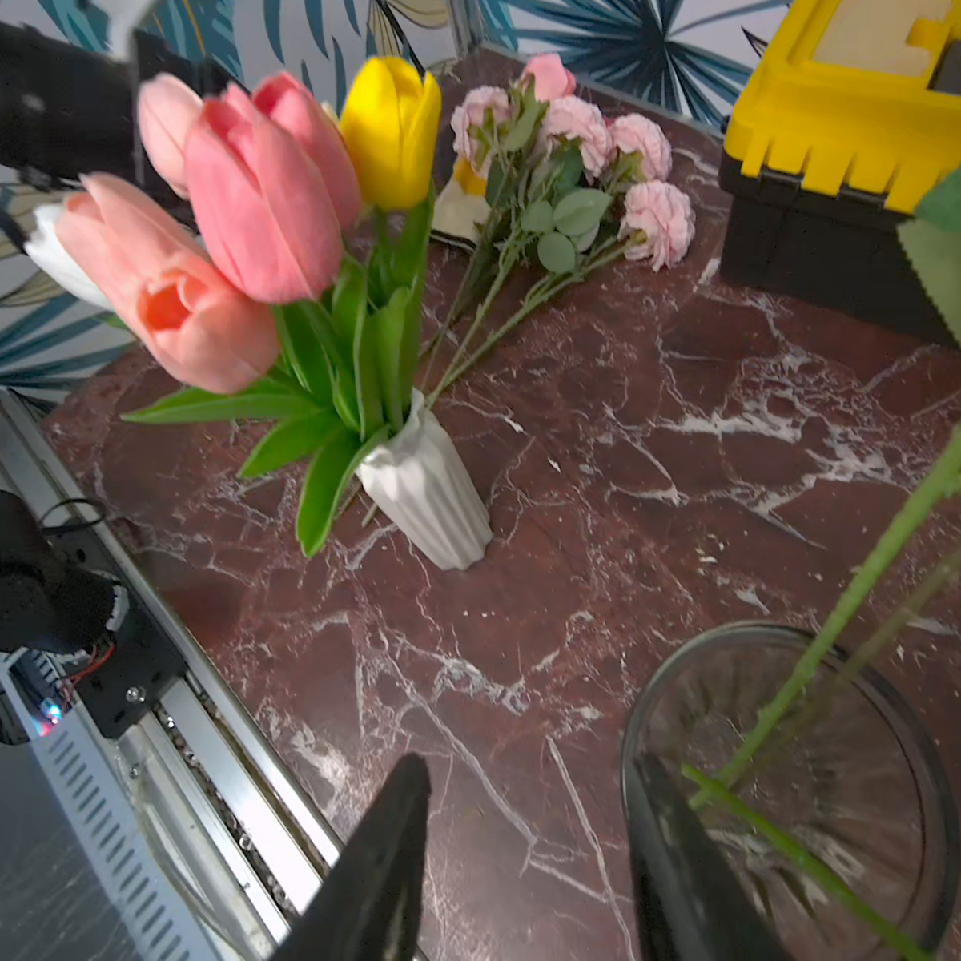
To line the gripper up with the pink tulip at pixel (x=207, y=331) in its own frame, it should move 8.7 centimetres left and 5.4 centimetres up.
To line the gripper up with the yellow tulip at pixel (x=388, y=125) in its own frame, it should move 4.7 centimetres left and 10.4 centimetres up.
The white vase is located 22.8 centimetres from the end effector's fingertips.
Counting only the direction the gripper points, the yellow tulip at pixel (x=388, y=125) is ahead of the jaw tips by 14.6 centimetres.
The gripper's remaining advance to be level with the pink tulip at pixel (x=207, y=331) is 8.4 centimetres.
